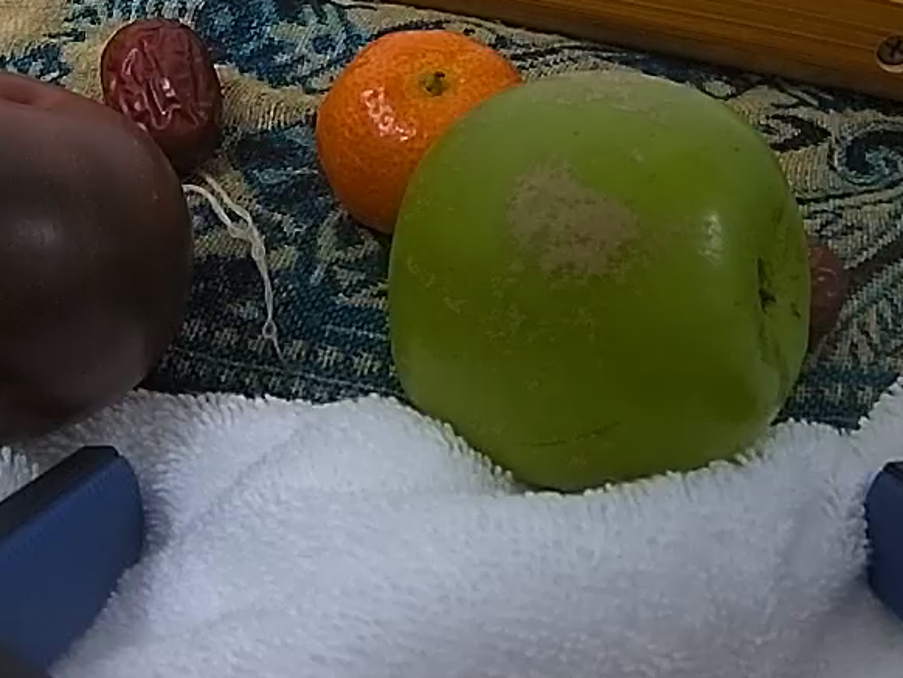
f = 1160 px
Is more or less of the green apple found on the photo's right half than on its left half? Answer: More.
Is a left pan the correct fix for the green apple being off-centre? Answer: No.
